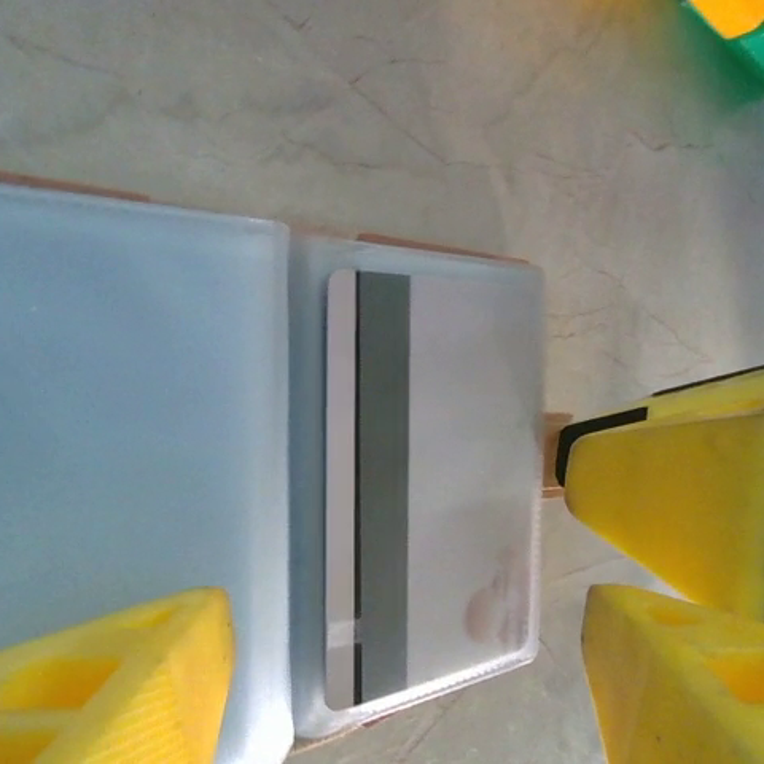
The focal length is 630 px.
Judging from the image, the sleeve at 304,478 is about 97 millimeters long.
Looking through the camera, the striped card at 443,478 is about 133 millimeters away.
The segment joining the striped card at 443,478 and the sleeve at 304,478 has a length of 32 millimeters.
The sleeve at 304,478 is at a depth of 114 millimeters.
